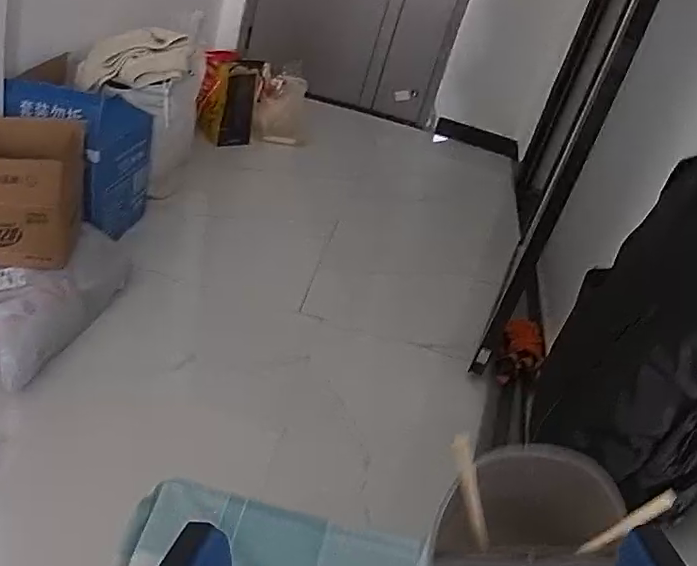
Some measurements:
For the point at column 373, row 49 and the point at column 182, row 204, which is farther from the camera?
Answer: point at column 373, row 49
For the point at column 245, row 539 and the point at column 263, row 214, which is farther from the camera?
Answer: point at column 263, row 214
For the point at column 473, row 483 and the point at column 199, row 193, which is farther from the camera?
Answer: point at column 199, row 193
